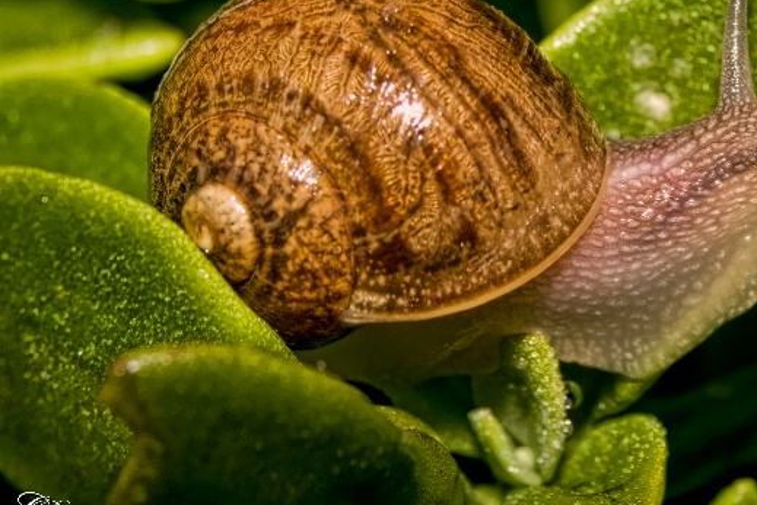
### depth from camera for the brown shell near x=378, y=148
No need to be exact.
0.10 metres

